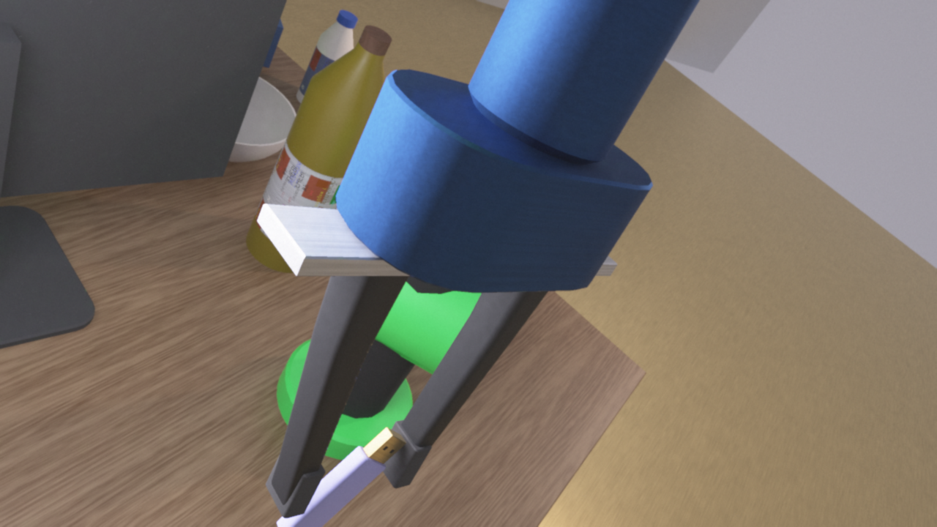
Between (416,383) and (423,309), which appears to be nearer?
(423,309)

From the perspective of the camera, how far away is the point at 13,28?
52.3cm

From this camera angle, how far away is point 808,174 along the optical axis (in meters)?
4.791

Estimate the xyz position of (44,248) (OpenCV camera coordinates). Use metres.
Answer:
(-0.427, -0.015, 0.725)

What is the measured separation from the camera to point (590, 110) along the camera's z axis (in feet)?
0.601

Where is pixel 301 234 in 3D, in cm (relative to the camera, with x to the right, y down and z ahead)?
(-4.1, -0.7, 17.7)

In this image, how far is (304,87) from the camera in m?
1.157

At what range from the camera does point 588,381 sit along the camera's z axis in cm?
101.4

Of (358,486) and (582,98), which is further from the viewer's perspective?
(358,486)

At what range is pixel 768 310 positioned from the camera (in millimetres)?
2983

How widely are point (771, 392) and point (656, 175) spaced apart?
1.296 metres

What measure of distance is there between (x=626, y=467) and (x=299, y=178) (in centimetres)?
138.9

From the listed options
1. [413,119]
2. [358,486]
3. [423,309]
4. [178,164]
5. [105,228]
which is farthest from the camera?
[105,228]

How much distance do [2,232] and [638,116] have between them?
3618 mm

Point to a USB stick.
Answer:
[348, 480]

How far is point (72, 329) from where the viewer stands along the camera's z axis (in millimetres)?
680

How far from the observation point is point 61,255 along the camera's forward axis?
729 millimetres

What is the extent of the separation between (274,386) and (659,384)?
168.5cm
